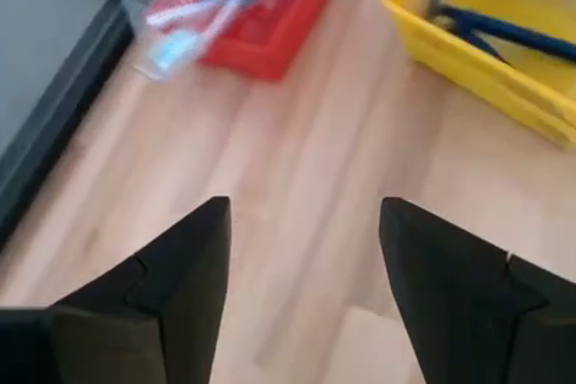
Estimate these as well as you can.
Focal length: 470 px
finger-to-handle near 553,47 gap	274 mm
